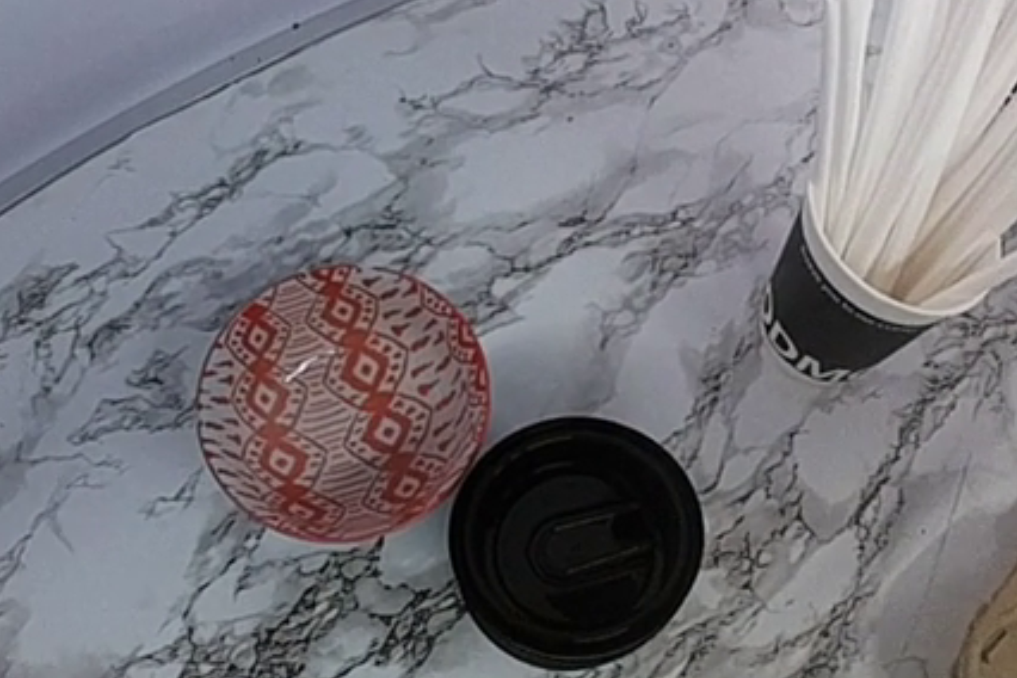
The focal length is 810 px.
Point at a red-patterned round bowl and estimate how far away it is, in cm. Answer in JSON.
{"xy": [344, 390], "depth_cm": 36.1}
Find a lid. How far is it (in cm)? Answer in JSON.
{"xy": [576, 521], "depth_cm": 29.9}
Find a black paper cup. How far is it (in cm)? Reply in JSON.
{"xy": [827, 321], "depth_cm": 31.1}
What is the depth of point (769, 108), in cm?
44.3
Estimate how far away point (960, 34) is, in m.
0.230
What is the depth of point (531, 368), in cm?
37.7
